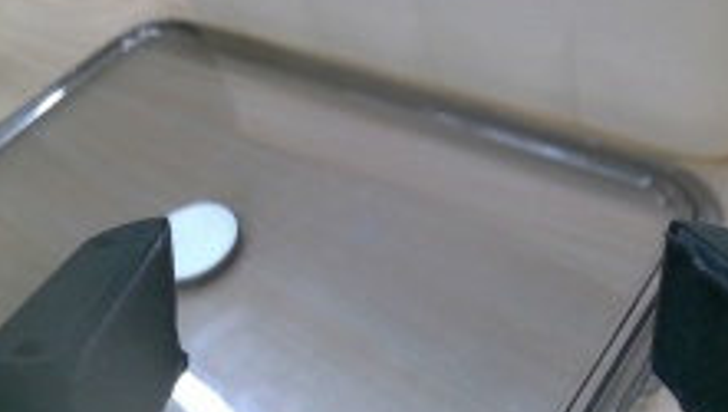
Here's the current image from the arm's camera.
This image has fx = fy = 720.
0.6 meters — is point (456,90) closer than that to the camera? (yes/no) yes
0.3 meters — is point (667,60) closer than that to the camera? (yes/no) yes
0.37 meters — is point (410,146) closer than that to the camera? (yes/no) yes
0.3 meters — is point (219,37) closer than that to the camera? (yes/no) no
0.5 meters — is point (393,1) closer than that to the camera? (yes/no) yes
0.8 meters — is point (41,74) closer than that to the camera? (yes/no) yes
